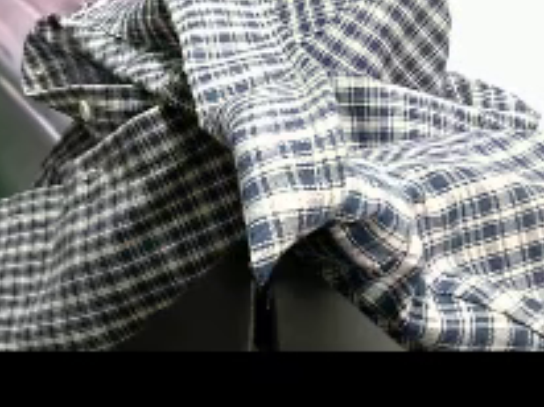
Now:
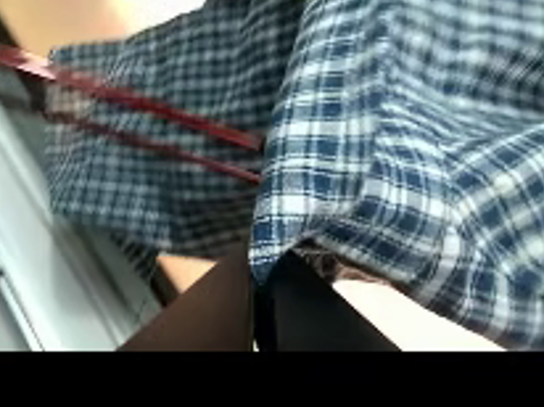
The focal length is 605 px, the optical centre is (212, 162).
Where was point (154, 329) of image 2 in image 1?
on the gripper
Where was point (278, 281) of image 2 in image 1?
on the gripper
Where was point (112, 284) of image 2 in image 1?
out of view
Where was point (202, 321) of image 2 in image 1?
on the gripper
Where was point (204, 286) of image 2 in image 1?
on the gripper
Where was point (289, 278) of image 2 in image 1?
on the gripper
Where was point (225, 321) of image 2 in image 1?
on the gripper
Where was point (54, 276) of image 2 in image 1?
out of view
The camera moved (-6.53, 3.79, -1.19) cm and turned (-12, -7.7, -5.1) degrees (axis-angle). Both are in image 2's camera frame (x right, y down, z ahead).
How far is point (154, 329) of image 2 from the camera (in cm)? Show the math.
Match in image 1: it moves with the camera, so can't triangulate
Depth by eye ≈ 11.0 cm
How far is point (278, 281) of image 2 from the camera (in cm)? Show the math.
Match in image 1: it moves with the camera, so can't triangulate
Depth by eye ≈ 13.6 cm
